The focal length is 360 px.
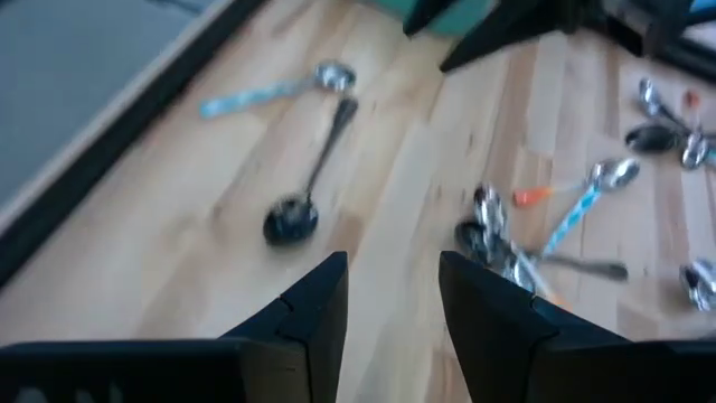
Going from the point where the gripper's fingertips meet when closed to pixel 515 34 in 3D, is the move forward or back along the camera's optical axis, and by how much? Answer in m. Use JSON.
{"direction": "forward", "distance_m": 0.104}

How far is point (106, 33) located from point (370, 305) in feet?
4.569

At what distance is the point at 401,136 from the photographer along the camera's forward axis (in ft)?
1.323

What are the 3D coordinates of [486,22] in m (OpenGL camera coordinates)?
(0.071, 0.104, -0.205)

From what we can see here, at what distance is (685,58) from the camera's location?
56.9 centimetres

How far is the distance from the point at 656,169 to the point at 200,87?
1.841 feet

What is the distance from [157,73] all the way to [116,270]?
0.196 meters

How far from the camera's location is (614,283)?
0.374 metres

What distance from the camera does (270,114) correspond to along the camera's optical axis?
14.91 inches

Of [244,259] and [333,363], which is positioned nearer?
[333,363]

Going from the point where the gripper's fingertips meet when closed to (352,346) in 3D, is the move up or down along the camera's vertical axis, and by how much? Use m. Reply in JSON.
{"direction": "down", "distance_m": 0.096}

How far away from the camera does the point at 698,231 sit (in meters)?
0.431

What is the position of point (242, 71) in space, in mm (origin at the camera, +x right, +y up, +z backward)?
(-131, 147, -397)

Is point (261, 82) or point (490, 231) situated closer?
point (490, 231)

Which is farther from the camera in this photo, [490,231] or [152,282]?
[490,231]

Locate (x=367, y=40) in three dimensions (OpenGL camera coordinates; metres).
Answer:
(0.007, 0.209, -0.460)

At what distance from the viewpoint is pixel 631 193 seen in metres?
0.437

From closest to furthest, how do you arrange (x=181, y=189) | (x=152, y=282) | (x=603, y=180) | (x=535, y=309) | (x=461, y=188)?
(x=535, y=309)
(x=152, y=282)
(x=181, y=189)
(x=461, y=188)
(x=603, y=180)

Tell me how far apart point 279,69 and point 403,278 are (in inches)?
10.52

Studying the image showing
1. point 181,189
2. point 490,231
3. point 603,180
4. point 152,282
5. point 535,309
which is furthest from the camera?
point 603,180

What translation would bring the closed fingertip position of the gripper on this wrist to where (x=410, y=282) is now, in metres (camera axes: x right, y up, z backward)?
(0.034, -0.051, -0.220)

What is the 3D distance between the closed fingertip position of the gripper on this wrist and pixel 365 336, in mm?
211

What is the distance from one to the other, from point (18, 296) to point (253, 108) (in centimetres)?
24.6

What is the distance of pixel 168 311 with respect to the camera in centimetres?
27.8

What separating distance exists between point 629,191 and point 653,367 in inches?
19.60

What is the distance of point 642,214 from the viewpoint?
0.425m

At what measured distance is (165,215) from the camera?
12.22 inches
